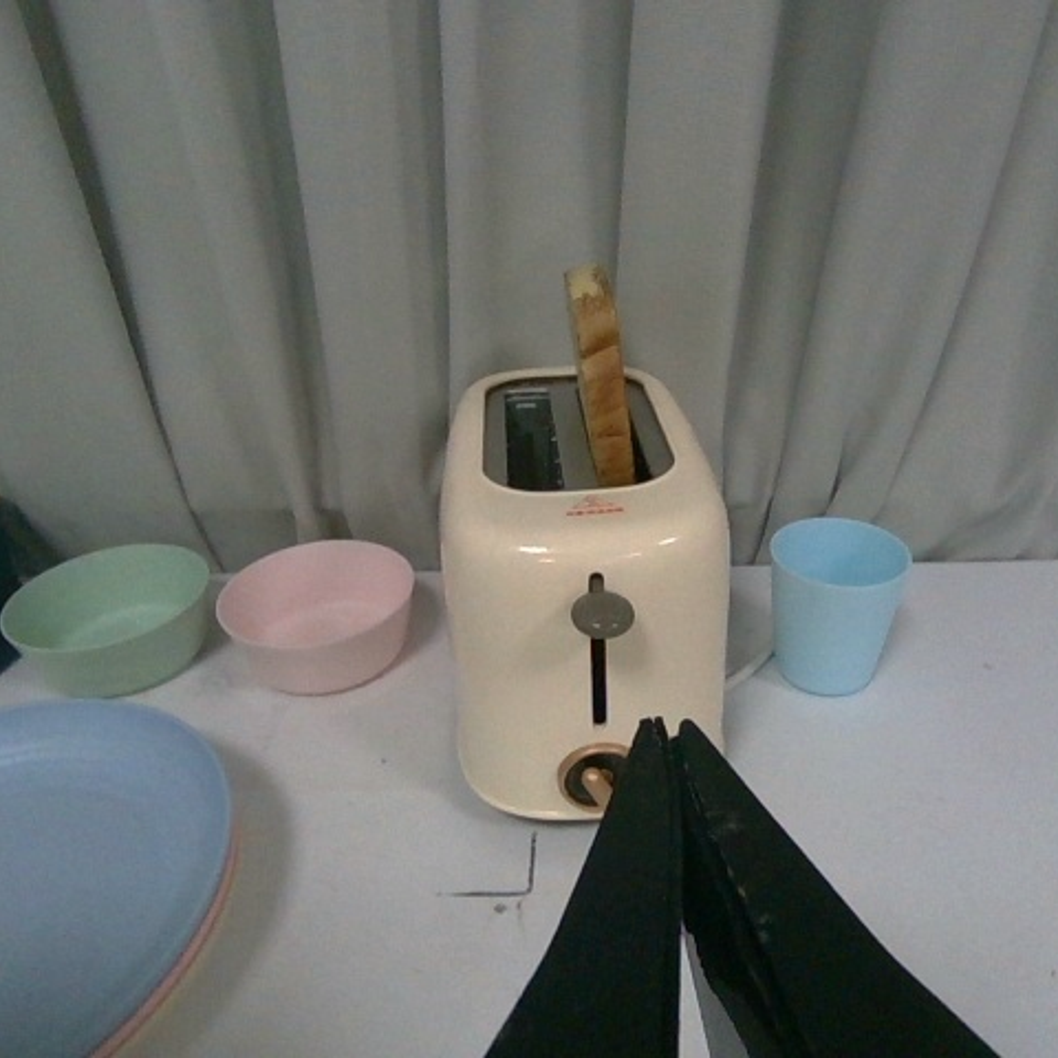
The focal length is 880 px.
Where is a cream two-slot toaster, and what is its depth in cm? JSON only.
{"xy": [587, 589], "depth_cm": 35.8}
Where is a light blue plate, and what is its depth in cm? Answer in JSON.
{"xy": [42, 843], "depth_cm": 42.4}
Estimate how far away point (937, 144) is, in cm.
45.6
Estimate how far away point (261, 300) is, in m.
0.502
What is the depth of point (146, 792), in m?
0.443
